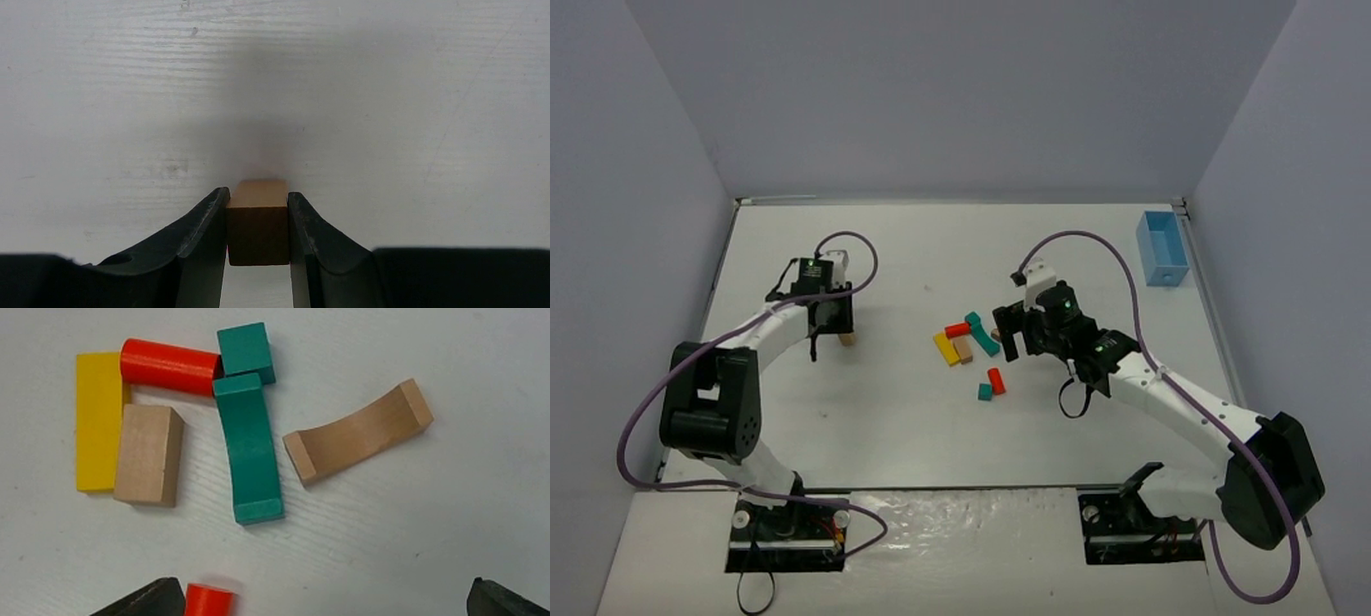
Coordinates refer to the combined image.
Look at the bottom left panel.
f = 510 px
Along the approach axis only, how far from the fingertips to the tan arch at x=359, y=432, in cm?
approximately 13.5 centimetres
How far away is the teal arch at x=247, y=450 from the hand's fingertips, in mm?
approximately 143 millimetres
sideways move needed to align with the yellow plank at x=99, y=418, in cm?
left 11.9 centimetres
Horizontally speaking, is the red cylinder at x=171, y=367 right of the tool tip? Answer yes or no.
no
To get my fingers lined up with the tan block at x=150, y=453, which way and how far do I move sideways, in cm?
left 8.7 centimetres
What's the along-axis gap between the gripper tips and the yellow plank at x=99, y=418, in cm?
approximately 13.5 centimetres
